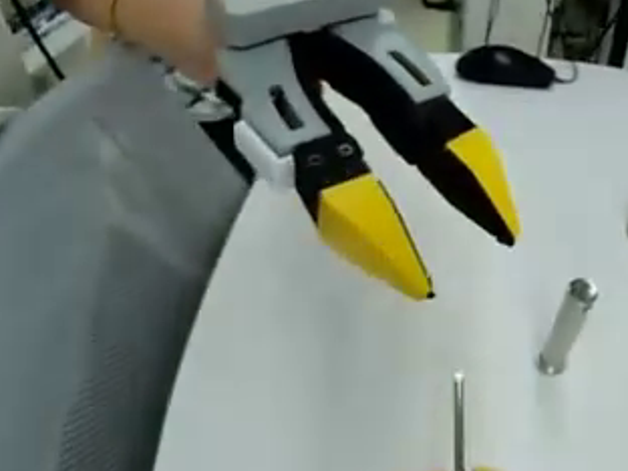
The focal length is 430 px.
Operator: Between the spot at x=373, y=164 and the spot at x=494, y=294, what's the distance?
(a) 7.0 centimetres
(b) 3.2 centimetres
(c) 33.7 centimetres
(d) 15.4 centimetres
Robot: d
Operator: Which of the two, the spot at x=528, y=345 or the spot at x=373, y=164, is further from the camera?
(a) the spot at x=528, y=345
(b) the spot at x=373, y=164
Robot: b
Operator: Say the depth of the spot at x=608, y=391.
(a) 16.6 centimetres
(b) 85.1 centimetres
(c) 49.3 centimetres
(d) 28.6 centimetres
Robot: a
